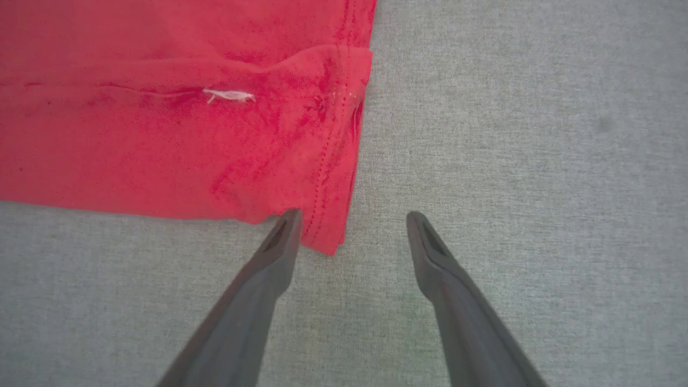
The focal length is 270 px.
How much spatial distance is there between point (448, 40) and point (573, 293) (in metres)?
0.149

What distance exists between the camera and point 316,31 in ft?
0.482

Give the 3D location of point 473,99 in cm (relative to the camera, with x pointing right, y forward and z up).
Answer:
(7.0, 14.4, 5.1)

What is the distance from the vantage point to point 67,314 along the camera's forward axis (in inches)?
5.49

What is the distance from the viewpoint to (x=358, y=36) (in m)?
0.146

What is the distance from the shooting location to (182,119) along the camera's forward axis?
0.478 ft

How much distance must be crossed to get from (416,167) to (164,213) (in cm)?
13.6

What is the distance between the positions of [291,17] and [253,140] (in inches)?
3.03

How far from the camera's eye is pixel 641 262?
12.6cm

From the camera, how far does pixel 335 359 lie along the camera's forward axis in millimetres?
128

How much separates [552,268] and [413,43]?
14.0 cm

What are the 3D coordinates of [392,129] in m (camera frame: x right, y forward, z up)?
(0.026, 0.142, 0.034)

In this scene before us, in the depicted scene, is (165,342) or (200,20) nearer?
(165,342)

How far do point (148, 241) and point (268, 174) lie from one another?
7.7 cm

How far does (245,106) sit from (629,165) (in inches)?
8.07

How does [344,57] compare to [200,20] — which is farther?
[200,20]

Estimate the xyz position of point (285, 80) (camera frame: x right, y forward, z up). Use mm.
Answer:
(-30, 136, 58)

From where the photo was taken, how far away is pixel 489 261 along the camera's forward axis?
0.129 meters

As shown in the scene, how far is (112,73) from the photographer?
14.7 cm

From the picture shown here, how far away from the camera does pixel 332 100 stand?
13.2cm
